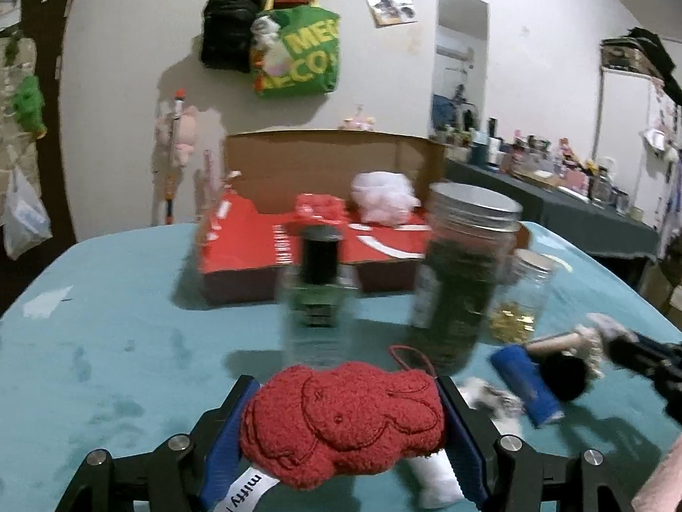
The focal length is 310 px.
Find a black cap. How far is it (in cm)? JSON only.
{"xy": [319, 239], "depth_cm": 14.7}
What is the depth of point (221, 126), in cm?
102.1
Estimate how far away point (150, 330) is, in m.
0.230
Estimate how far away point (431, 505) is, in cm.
12.4
